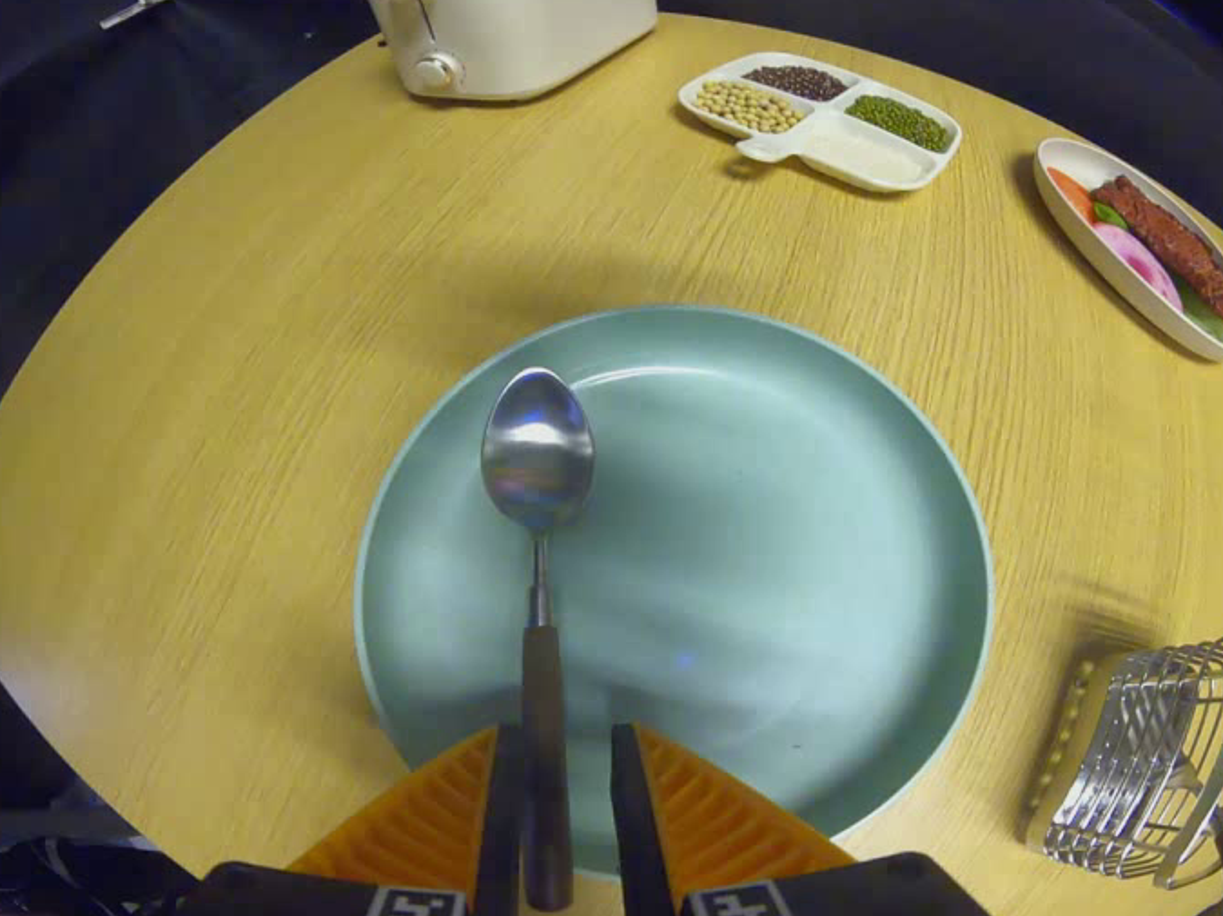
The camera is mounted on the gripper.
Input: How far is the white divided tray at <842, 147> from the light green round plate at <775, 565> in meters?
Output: 0.270 m
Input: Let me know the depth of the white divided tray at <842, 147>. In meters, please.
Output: 0.246 m
